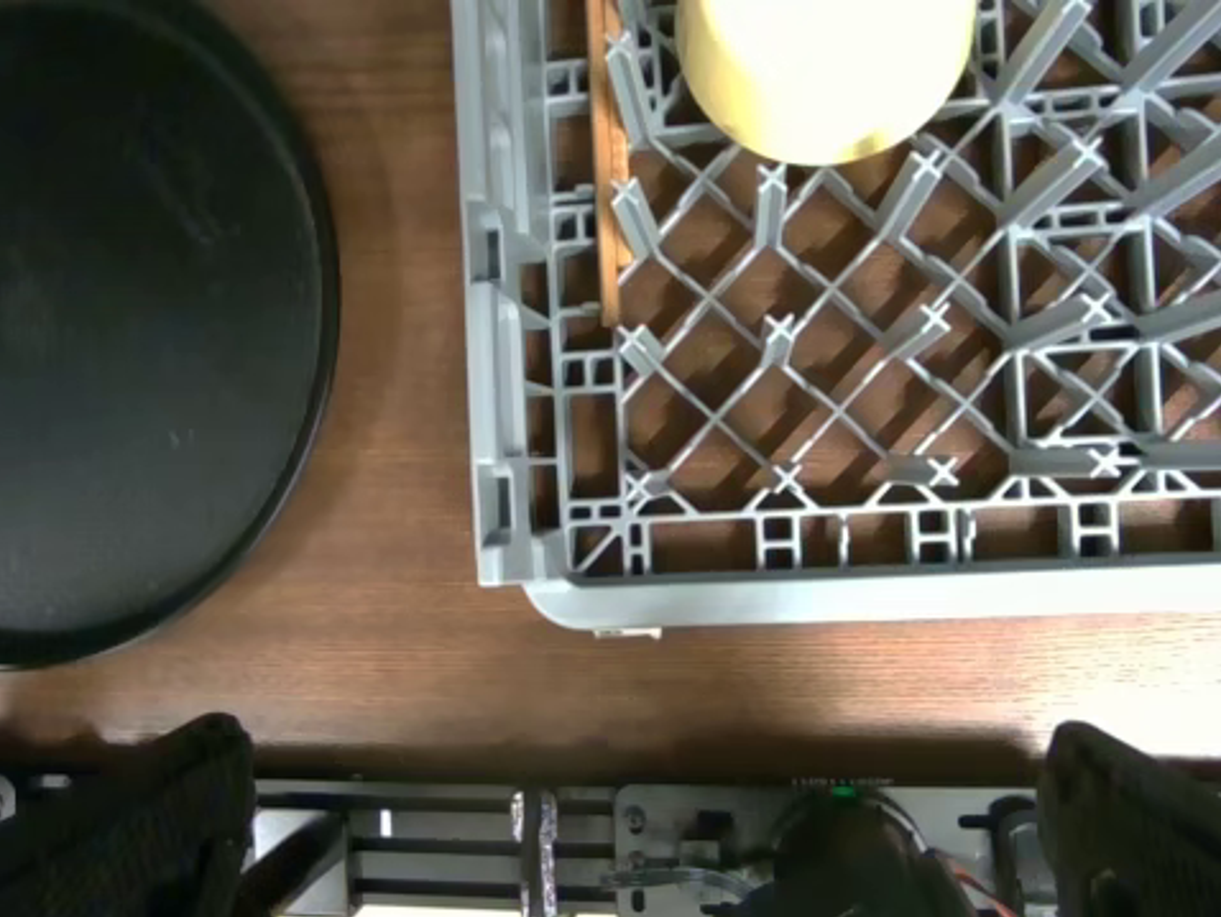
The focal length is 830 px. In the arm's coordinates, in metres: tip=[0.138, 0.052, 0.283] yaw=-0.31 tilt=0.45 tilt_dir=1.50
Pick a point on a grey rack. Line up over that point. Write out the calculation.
Grey rack: pixel (1127, 420)
Spot straight below the gripper: (718, 540)
Gap right in the picture ~ 0.179 m
Gap up in the picture ~ 0.055 m
Picture right, in the arm's axes = (cos(yaw), sin(yaw)) = (cos(-0.31), sin(-0.31)) = (0.952, -0.305)
Picture up, in the arm's axes = (-sin(yaw), cos(yaw)) = (0.305, 0.952)
Move = gap right * picture right + gap up * picture up = 0.179 * (0.952, -0.305) + 0.055 * (0.305, 0.952) = (0.187, -0.002) m
Goal = tip + move = (0.138, 0.052) + (0.187, -0.002) = (0.325, 0.050) m
Distance to move = sqrt(0.187**2 + (-0.002)**2) = 0.187 m
Lined up already (within 0.02 m)? 0.187 >= 0.02, so no
